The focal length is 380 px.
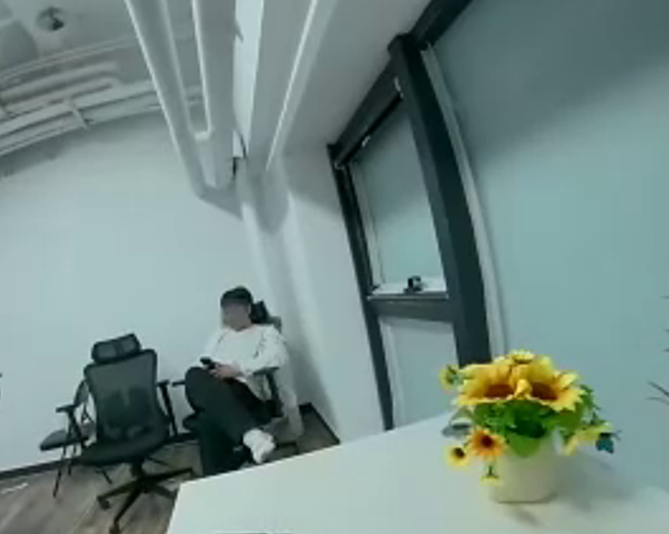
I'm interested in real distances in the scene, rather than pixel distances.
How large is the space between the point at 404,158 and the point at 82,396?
2555 millimetres

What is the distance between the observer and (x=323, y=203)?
2.098 meters

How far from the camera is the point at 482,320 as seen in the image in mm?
1212

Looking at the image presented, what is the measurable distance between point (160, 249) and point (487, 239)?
251.1 centimetres

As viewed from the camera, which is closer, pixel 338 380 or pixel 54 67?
pixel 338 380

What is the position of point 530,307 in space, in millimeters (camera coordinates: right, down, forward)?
(559, 98, 1043)

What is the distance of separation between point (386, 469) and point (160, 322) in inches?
106.96

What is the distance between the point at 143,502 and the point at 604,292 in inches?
102.30

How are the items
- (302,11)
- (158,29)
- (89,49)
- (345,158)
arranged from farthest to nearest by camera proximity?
(89,49), (345,158), (302,11), (158,29)

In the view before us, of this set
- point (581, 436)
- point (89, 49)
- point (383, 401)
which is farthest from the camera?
point (89, 49)

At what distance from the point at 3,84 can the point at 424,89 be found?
3025mm

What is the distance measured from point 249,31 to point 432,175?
3.047 ft

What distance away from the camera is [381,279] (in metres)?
2.061

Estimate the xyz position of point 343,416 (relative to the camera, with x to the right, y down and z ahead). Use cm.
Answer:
(6.7, 86.5, 210.7)

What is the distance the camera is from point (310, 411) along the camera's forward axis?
306.5 centimetres

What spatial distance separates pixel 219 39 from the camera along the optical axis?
126.7cm

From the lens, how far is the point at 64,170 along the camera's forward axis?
2.713 meters

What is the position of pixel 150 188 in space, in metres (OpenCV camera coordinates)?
(-1.459, -0.684, 2.895)

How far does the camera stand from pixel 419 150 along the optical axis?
127.6 centimetres

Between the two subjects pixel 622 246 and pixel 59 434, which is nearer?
pixel 622 246

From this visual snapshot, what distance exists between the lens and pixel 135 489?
6.014 ft

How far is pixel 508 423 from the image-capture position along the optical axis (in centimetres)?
37.1

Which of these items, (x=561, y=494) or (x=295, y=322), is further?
(x=295, y=322)
